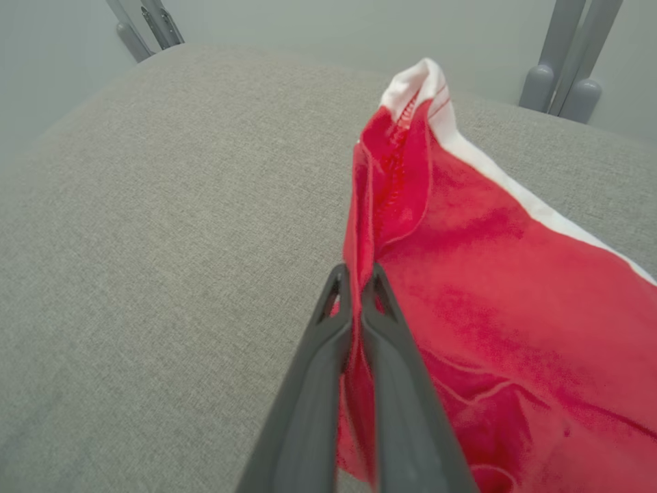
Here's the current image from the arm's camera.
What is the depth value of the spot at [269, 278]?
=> 9.0 inches.
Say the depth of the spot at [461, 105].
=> 11.9 inches.
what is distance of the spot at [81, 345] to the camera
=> 9.5 inches.
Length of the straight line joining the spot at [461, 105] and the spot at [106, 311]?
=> 13.2 inches.
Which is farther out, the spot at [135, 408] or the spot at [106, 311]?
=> The spot at [106, 311].
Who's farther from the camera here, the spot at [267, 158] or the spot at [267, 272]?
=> The spot at [267, 158].
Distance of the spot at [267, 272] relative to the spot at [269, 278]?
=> 0.2 inches.
